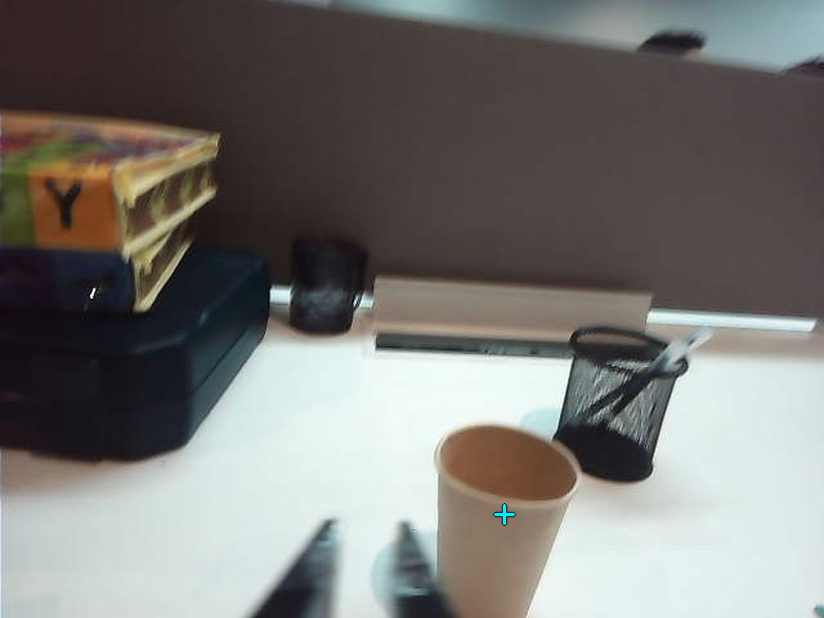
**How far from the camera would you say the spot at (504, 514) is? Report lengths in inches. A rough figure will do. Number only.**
11

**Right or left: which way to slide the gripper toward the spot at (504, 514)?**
right

